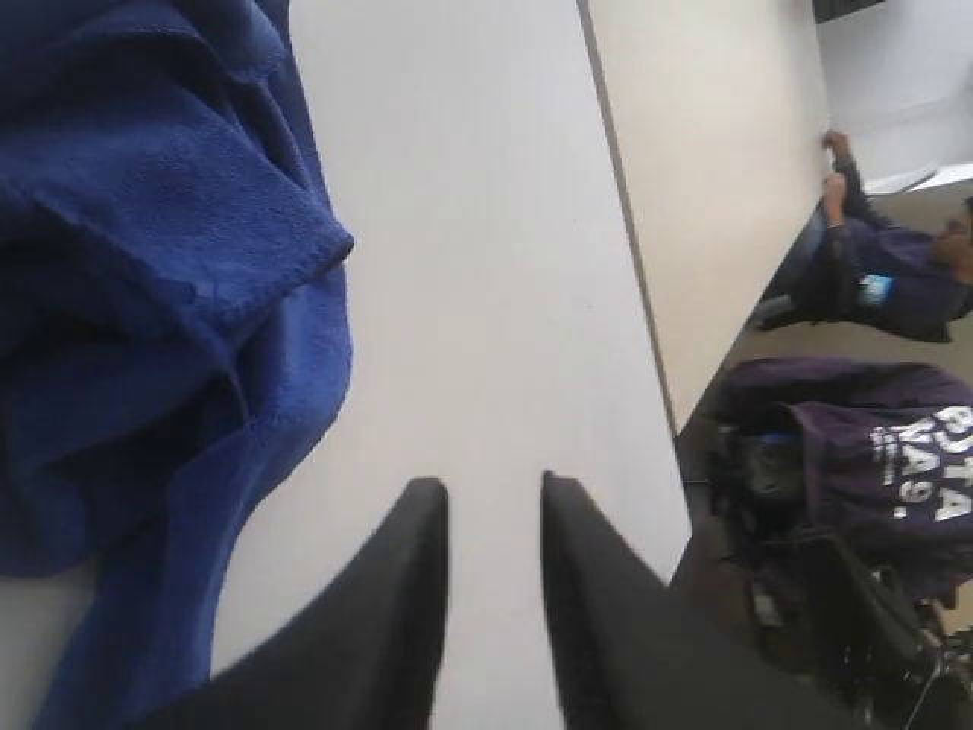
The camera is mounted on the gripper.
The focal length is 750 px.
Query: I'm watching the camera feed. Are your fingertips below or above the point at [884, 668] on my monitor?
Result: above
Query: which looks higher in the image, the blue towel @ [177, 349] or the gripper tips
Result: the blue towel @ [177, 349]
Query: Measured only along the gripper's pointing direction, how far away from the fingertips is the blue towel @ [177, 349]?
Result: 8.9 centimeters
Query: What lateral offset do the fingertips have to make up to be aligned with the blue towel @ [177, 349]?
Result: left 8.5 centimeters
